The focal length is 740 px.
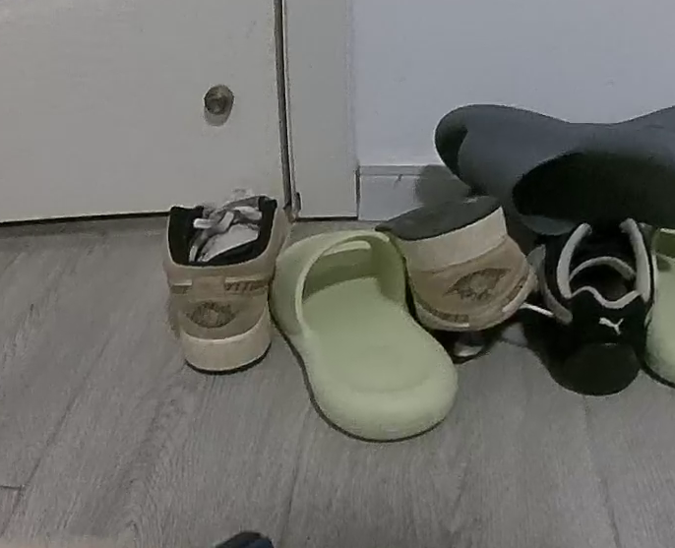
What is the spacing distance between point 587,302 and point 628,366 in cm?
6.0

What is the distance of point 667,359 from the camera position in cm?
48.9

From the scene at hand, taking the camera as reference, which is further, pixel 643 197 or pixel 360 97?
pixel 360 97

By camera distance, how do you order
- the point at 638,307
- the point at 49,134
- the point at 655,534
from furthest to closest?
the point at 49,134
the point at 638,307
the point at 655,534

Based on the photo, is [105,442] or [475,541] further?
[105,442]

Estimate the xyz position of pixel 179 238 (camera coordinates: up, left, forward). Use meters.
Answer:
(0.030, 0.127, 0.578)

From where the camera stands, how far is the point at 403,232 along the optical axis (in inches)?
20.56

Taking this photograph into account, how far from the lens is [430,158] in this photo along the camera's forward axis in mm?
737

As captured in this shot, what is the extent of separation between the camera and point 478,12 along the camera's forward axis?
2.163 feet

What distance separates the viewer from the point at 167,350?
23.44 inches

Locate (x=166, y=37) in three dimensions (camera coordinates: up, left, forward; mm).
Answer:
(238, 181, 706)

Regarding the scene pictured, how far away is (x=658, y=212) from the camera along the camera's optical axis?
0.524 m

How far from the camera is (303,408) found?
0.513 meters

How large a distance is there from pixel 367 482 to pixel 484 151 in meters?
0.296

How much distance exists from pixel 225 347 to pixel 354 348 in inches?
3.96

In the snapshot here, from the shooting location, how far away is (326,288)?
591 mm

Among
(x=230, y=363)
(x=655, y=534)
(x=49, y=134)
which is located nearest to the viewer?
(x=655, y=534)

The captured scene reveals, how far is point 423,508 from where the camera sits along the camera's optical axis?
1.366 ft

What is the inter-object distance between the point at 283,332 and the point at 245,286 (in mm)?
65

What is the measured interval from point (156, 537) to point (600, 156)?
1.360 feet

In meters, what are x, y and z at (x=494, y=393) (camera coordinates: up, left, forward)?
(-0.085, -0.111, 0.507)

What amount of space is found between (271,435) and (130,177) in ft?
1.344

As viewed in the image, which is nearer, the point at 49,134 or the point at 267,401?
the point at 267,401
